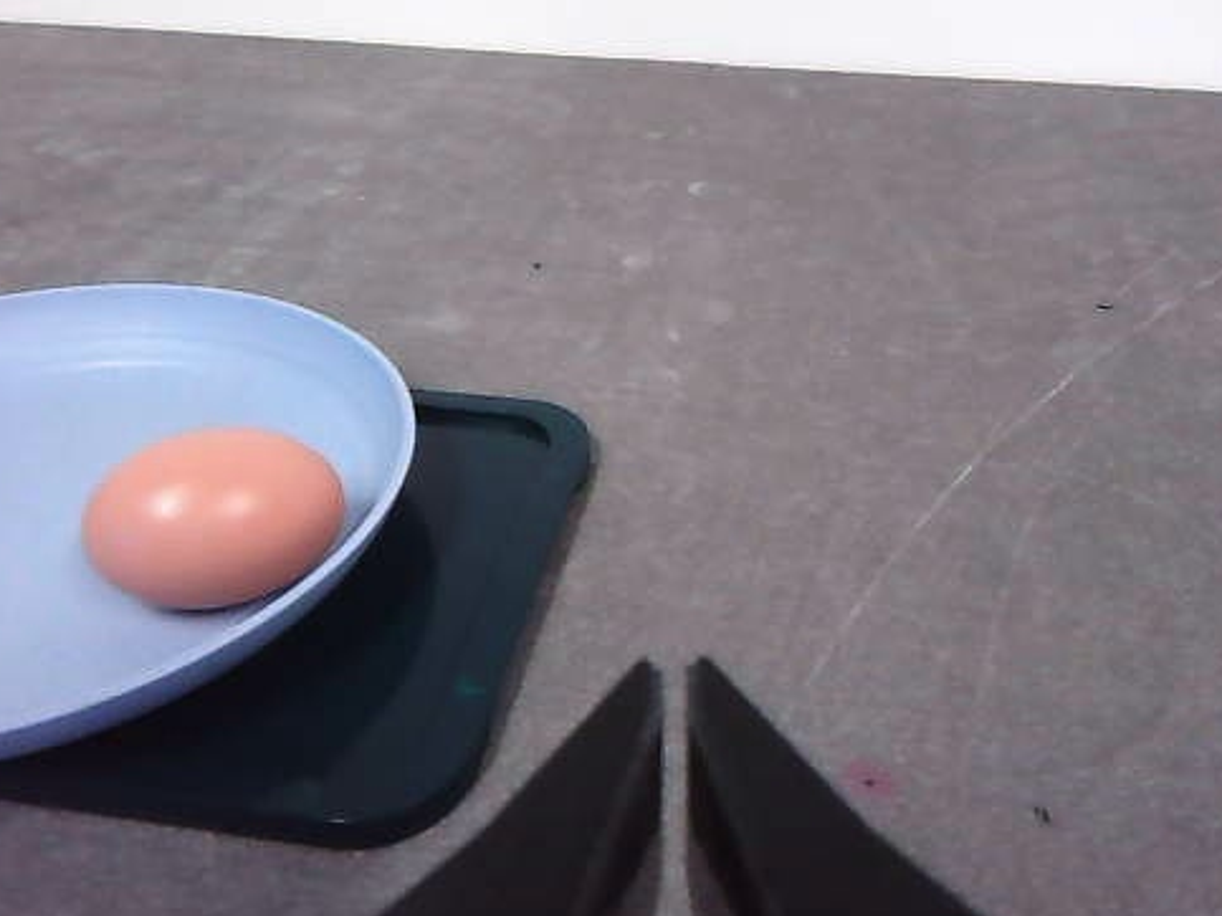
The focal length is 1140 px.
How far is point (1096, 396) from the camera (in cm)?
39.5
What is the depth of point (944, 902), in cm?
7.6
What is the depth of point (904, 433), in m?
0.37
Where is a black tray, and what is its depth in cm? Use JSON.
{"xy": [347, 737], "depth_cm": 25.7}
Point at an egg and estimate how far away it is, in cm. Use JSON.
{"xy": [211, 517], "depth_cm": 26.5}
